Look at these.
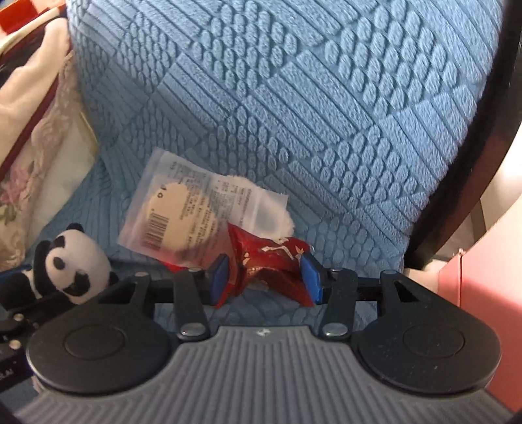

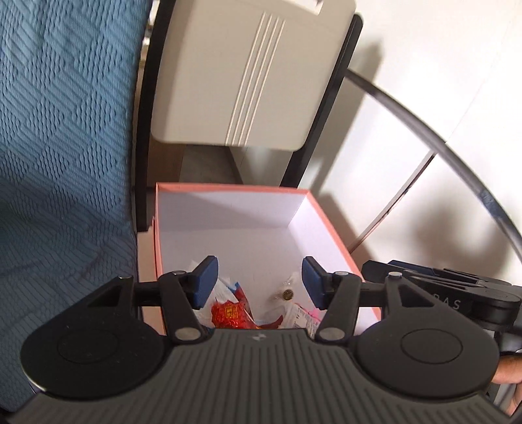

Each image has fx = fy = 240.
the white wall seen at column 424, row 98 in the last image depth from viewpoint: 368 mm.
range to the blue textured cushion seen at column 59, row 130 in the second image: 268 mm.
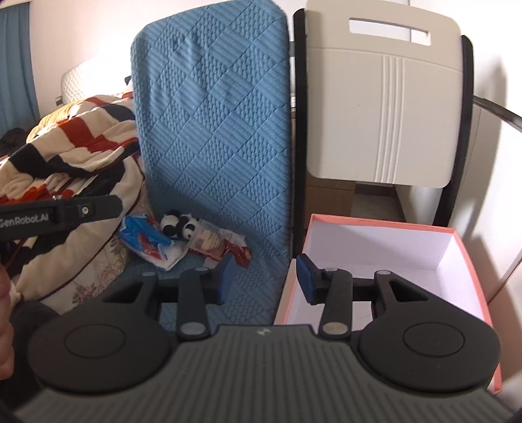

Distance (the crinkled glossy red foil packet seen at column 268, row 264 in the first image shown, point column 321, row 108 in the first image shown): 101 mm.
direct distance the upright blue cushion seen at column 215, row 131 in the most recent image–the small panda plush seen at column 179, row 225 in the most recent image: 240 mm.
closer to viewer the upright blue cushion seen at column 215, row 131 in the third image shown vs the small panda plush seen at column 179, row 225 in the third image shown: The upright blue cushion.
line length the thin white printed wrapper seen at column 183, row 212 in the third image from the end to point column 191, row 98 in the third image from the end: 87 mm.
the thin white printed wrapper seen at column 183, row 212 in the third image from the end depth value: 169 mm.
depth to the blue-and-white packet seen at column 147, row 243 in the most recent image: 499 mm.
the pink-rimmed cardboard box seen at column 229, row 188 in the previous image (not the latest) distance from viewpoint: 438 mm.
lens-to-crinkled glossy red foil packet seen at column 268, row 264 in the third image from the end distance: 139 mm.
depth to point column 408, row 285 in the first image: 73 mm.
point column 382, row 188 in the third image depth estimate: 1343 mm.
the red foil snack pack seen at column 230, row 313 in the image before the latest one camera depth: 300 mm.
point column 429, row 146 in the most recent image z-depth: 367 mm.
